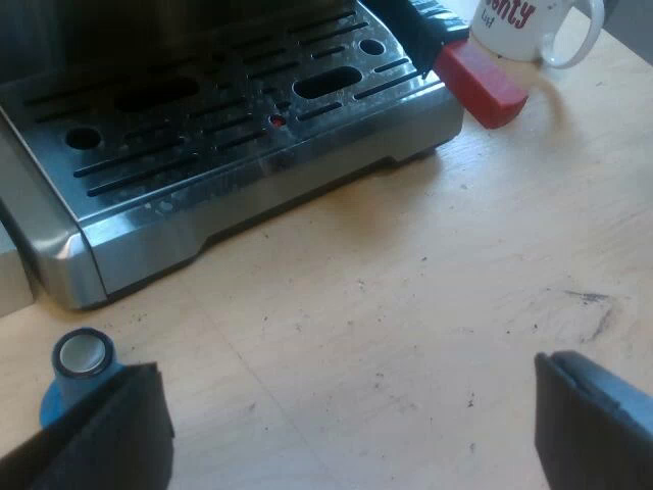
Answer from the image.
Query: From where the camera stands, is the surface at (411,223) or the surface at (251,378) closer?
Result: The surface at (251,378)
Query: Give me the range from the camera to the wooden table at (408,306).
Result: 39.9 cm
Query: At what distance from the camera does the surface at (300,304) appear?
Result: 38.3 cm
Query: depth of the surface at (131,135)
Result: 35.9 cm
Query: how far away is the surface at (159,131) from the camera in this shot
Result: 36.6 cm
